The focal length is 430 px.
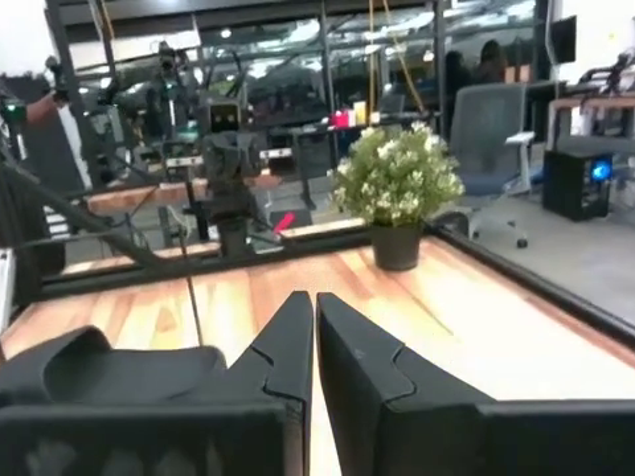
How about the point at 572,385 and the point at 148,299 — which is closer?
the point at 572,385

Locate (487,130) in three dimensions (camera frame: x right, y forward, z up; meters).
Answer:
(1.241, 3.270, 0.794)

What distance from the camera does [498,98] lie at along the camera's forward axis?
321.7cm

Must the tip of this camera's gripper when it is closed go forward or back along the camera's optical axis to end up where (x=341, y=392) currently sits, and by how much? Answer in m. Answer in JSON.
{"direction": "back", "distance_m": 0.027}

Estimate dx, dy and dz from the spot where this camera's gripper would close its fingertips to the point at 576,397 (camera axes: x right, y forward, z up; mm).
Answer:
(221, 279, -120)

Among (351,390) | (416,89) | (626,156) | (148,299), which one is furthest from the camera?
(416,89)

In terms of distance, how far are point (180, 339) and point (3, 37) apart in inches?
109.48

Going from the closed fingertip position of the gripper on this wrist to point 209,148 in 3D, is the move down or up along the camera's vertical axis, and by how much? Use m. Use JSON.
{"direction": "up", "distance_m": 0.135}

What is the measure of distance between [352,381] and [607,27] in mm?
4885

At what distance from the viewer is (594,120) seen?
383.3 cm

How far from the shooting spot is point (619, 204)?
365.6cm

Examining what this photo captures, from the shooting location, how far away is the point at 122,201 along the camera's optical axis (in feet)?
5.405

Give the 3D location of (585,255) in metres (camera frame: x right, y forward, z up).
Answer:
(1.695, 2.868, -0.114)

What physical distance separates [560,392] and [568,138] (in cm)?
408.9

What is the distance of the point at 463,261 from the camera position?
700 millimetres

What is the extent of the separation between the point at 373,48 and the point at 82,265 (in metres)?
4.511

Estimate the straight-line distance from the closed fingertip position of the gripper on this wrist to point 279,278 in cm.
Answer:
59.9

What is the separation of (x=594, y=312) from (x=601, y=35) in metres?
4.433

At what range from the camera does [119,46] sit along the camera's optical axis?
477.1 centimetres

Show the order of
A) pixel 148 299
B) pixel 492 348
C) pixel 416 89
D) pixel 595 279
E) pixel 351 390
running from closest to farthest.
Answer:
pixel 351 390, pixel 492 348, pixel 148 299, pixel 595 279, pixel 416 89

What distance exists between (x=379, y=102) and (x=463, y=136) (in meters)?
1.667

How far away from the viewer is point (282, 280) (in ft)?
2.263

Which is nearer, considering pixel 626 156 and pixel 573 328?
pixel 573 328

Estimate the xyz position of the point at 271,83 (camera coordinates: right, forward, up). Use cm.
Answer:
(-52.3, 480.1, 172.9)

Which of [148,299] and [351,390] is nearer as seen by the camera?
[351,390]

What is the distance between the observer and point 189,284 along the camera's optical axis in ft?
2.259

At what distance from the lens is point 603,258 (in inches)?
110.24
